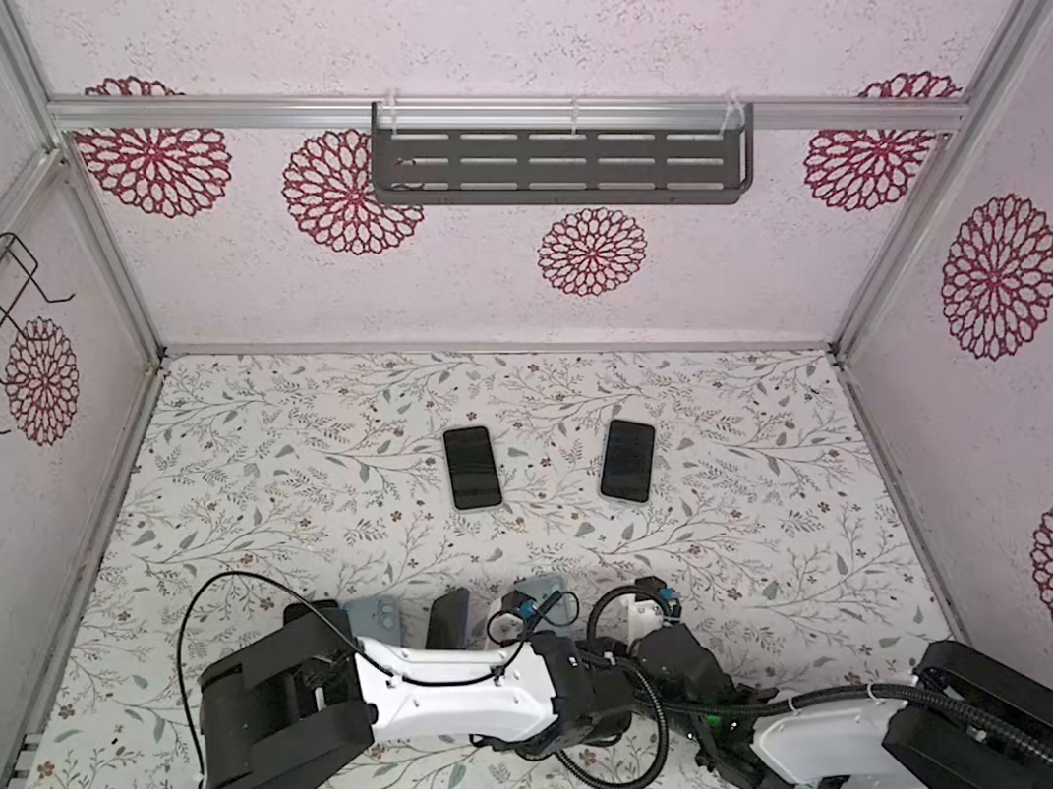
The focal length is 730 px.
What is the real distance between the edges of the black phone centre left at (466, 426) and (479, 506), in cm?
12.9
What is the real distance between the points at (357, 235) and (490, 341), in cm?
30.3
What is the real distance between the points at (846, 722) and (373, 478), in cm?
68.8
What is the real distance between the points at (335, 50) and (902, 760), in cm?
91.1
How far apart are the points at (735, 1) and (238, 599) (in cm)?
95.3
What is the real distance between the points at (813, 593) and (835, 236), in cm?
54.9
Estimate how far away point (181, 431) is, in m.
1.127
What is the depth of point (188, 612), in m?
0.488
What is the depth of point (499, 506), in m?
1.040
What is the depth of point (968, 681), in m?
0.487
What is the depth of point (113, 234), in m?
1.086
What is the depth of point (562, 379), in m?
1.202
